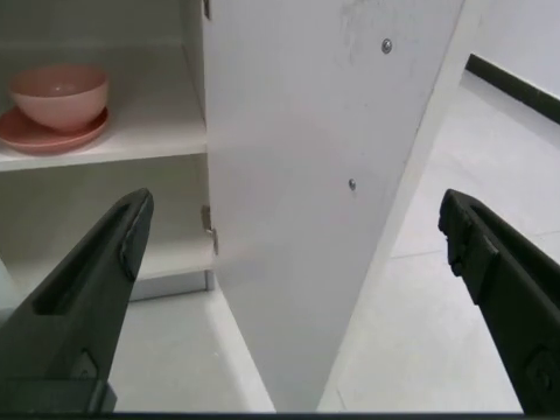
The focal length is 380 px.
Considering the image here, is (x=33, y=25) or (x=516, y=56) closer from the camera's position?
(x=33, y=25)

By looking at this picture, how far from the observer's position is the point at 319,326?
38.2 cm

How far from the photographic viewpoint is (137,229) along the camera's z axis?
0.318ft

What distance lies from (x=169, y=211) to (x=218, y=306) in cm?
23.2

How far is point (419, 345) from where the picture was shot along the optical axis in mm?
841

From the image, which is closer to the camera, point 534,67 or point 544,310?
point 544,310

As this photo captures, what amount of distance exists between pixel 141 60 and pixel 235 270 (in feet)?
1.665

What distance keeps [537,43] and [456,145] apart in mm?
770

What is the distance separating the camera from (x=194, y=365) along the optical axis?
737 mm

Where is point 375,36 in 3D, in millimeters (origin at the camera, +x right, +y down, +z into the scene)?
(53, -98, 216)

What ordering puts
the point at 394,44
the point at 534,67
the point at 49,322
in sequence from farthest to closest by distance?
the point at 534,67 > the point at 394,44 > the point at 49,322

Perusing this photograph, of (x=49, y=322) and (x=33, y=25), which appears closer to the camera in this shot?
(x=49, y=322)

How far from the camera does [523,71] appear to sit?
72.02 inches

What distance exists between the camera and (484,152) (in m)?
1.422

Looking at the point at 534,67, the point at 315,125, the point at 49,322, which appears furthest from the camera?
the point at 534,67

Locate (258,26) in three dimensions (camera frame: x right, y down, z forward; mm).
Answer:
(-21, -171, 352)

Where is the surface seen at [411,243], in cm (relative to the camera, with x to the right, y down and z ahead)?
(35.9, 9.2, 105.7)

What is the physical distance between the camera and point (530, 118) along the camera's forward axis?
1643mm

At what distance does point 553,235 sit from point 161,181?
1.143 metres

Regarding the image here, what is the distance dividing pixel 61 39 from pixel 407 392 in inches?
42.05

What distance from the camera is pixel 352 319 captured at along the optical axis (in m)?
0.315

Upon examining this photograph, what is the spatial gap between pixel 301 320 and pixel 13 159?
1.599 feet

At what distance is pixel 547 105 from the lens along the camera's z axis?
5.690ft
